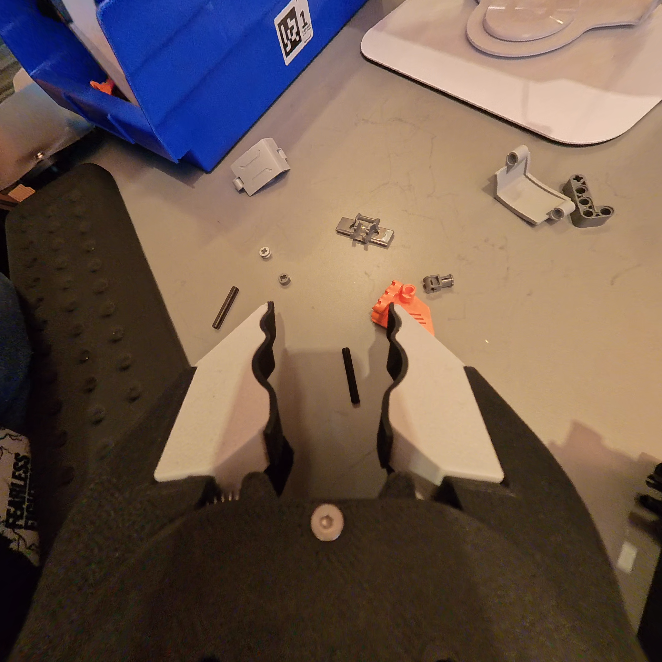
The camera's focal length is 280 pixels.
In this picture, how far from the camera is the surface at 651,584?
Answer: 106 mm
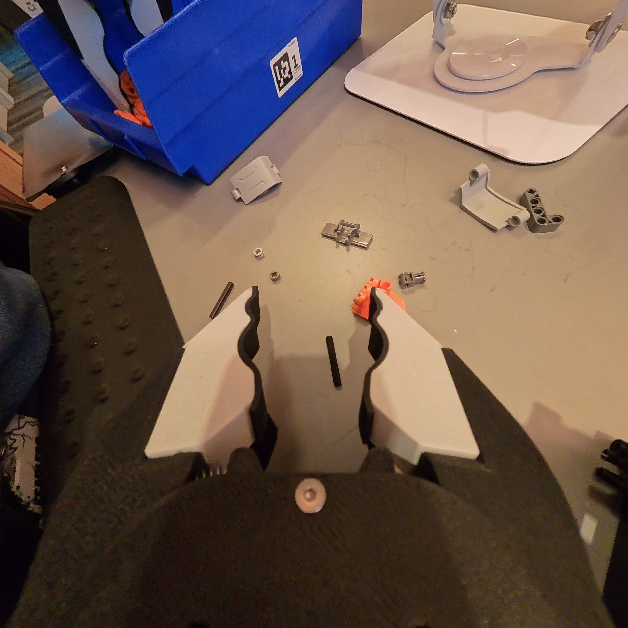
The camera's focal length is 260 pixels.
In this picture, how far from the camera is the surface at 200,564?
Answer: 41 mm
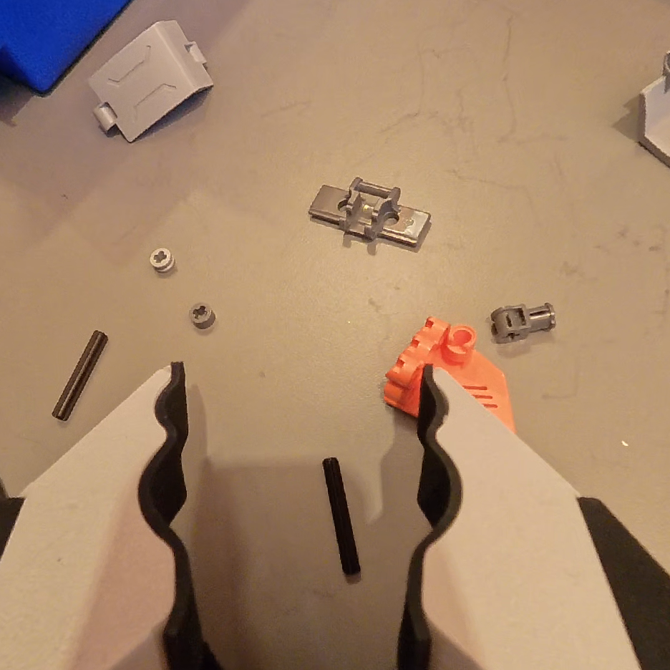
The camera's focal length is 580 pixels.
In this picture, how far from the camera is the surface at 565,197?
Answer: 187 mm
